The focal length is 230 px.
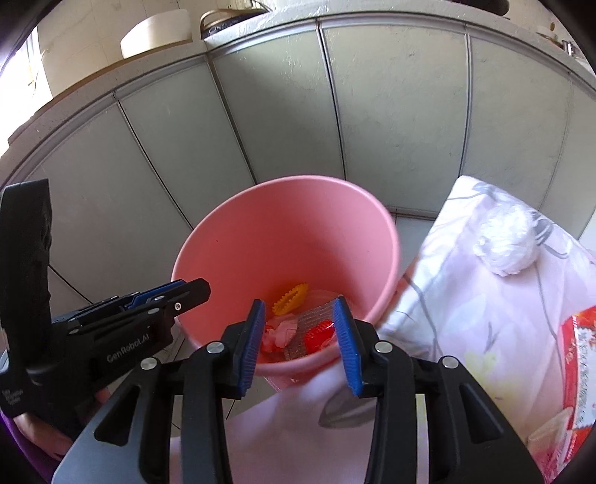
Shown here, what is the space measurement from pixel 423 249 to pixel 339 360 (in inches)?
4.89

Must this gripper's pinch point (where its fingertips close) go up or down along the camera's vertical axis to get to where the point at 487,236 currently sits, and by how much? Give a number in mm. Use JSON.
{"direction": "up", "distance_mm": 44}

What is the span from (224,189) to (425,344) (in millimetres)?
761

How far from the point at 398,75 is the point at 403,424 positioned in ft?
2.19

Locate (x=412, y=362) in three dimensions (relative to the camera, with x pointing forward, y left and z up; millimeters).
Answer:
(66, -40, -41)

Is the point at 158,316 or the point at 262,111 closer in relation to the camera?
the point at 158,316

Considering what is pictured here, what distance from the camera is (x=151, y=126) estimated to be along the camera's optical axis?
0.44m

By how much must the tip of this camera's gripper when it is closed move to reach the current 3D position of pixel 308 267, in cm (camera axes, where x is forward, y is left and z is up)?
(23.9, -1.5, 0.2)

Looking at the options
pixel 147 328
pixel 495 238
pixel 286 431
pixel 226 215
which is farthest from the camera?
pixel 226 215

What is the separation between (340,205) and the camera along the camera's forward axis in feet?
0.85

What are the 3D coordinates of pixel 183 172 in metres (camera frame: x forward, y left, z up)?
(0.574, 0.332, 0.211)

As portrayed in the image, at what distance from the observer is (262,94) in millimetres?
604

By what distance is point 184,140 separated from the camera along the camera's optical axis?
0.55 m

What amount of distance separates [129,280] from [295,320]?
43.2cm

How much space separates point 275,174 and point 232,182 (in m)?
0.17

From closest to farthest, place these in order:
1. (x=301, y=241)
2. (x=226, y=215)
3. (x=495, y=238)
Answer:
1. (x=495, y=238)
2. (x=226, y=215)
3. (x=301, y=241)

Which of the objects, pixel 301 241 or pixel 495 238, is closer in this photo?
pixel 495 238

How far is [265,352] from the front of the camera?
1.054ft

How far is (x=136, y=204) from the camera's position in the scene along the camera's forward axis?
449 mm

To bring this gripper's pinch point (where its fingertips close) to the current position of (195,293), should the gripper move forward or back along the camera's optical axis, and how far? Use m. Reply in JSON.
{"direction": "forward", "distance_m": 0.021}

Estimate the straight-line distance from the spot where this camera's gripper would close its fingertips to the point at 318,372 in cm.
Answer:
4.7

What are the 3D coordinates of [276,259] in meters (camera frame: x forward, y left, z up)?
(0.345, 0.035, -0.020)

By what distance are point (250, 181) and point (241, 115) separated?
0.907 ft

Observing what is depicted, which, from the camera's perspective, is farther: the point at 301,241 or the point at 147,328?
the point at 301,241

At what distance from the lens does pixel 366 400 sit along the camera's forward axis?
0.374ft

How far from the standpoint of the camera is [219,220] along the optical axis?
0.27 metres

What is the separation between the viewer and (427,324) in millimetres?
135
